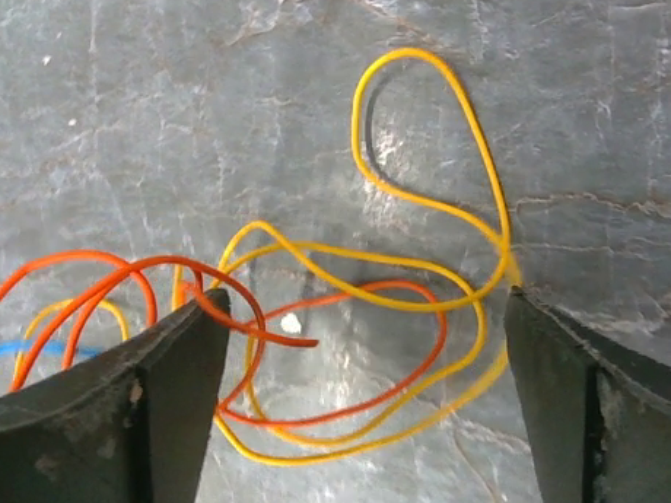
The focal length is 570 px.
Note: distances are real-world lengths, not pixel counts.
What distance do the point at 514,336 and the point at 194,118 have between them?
12.3 cm

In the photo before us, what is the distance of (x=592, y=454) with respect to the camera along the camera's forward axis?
0.295 feet

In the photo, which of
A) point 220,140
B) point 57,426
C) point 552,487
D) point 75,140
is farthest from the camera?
point 75,140

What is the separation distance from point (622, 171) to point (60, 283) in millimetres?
201

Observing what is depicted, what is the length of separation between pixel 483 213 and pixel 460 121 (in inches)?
1.04

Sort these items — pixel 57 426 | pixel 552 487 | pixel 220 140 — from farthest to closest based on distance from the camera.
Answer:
pixel 220 140
pixel 552 487
pixel 57 426

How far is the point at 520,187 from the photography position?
151 millimetres

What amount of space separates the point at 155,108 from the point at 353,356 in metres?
0.107

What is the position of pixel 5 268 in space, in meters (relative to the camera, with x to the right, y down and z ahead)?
(-0.133, 0.007, 0.238)

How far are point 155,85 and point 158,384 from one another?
128 millimetres

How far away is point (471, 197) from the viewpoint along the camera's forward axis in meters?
0.157

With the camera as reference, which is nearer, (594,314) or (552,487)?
(552,487)

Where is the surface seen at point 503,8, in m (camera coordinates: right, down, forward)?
(0.045, -0.065, 0.147)

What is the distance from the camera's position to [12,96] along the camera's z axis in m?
0.225

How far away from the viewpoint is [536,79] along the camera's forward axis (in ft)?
0.478

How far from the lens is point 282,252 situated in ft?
0.602

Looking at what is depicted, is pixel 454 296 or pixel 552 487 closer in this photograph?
pixel 552 487

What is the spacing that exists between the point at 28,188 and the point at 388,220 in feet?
0.486

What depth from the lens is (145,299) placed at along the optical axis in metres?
0.209

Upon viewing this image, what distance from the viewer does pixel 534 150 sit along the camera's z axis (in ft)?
0.485

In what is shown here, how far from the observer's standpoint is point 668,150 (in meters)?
0.135

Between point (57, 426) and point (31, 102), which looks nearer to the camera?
point (57, 426)

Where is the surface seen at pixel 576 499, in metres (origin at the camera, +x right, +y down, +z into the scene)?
(0.042, 0.044, 0.098)
